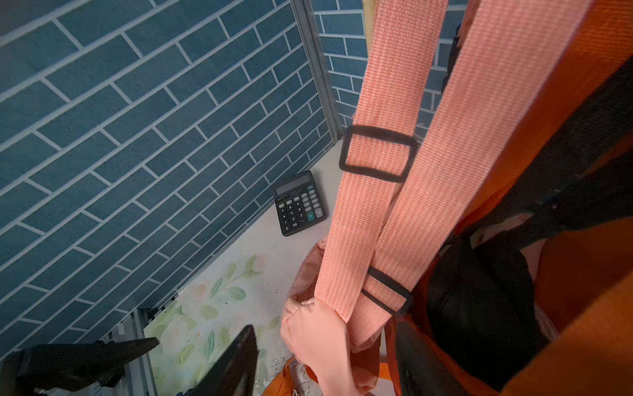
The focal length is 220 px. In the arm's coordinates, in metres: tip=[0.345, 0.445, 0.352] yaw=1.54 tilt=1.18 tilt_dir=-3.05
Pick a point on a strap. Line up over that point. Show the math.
Strap: pixel (519, 35)
Going straight down, the gripper lands at: (367, 373)
Offset right in the image ≈ 0.100 m
Offset up in the image ≈ 0.088 m
Image right, in the arm's axes = (cos(yaw), sin(yaw)) = (cos(1.54), sin(1.54)) = (0.031, 1.000)
Image up, in the arm's axes = (-sin(yaw), cos(yaw)) = (-1.000, 0.031)
Move = offset right × image right + offset up × image up = 0.100 × (0.031, 1.000) + 0.088 × (-1.000, 0.031) = (-0.085, 0.103) m
New position = tip + move = (0.345, 0.445) + (-0.085, 0.103) = (0.260, 0.548) m
Distance to move = √((-0.085)² + 0.103²) = 0.134 m
Lined up before moving (within 0.02 m)? 0.134 ≥ 0.02, so no
